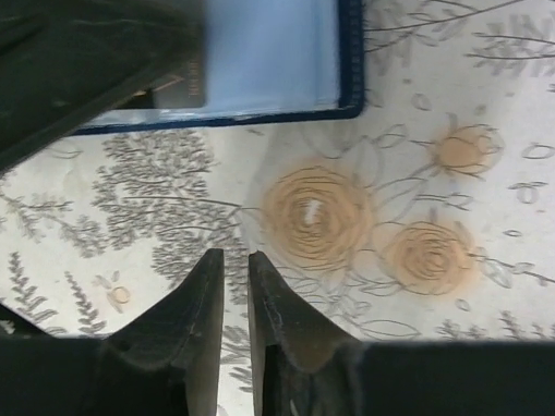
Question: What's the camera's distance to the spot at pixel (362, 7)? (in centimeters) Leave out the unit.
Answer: 15.1

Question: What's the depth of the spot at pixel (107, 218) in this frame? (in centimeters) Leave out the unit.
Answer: 19.3

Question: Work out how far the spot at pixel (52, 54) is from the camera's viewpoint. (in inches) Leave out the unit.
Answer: 4.1

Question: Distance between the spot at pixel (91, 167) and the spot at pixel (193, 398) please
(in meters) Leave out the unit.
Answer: 0.144

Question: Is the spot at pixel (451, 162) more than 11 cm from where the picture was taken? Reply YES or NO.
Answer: YES

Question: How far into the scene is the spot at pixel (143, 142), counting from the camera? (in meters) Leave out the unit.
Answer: 0.184

